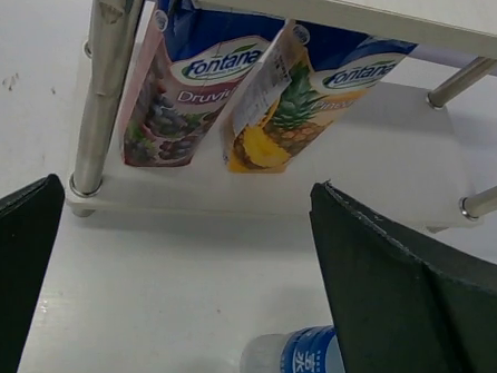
### What side-to-side motion aligns the claw with the bottle near 296,366?
Right 79 millimetres.

